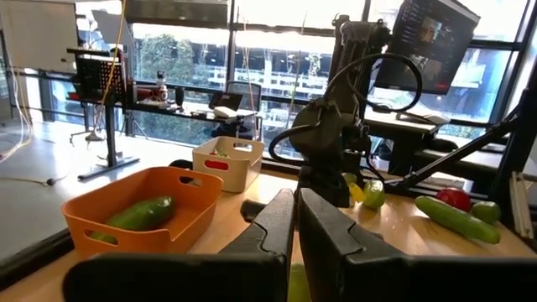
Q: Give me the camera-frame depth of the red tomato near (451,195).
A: It's about 59.5 centimeters away.
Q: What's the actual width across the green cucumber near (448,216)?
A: I'd estimate 4.2 centimeters.
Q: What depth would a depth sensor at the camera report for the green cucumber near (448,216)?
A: 54.1 centimeters or so.
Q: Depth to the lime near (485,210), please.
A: Somewhere near 58.1 centimeters.
